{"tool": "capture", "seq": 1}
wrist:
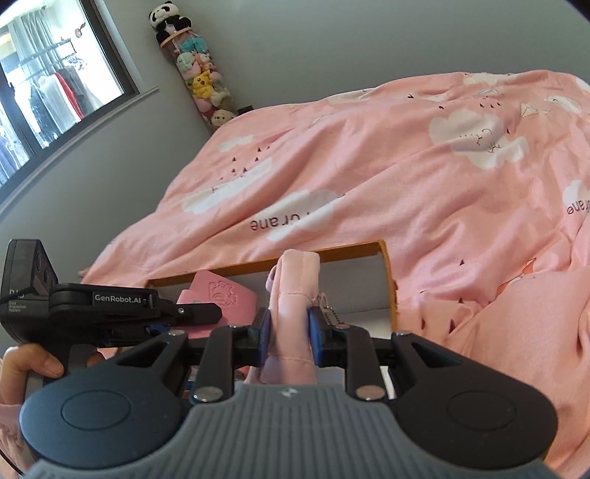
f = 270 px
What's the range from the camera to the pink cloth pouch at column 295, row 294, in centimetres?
13.5

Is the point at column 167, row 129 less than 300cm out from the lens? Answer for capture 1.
Yes.

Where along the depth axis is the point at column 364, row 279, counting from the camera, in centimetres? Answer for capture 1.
26.1

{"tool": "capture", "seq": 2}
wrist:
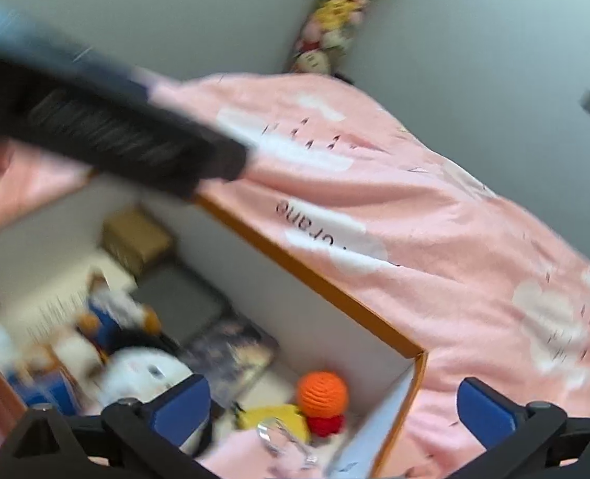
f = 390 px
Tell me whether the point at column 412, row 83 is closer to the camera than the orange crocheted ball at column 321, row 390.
No.

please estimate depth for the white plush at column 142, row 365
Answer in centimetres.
23.1

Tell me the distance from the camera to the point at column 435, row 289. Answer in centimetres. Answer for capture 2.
42.0

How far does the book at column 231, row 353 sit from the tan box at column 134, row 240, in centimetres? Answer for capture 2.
12.9

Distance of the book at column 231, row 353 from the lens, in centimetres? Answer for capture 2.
31.5

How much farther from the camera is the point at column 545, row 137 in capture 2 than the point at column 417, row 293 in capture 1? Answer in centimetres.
123.0

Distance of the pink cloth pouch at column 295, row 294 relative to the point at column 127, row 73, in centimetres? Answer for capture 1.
203.9

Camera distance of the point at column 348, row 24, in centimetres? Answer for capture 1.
126.7

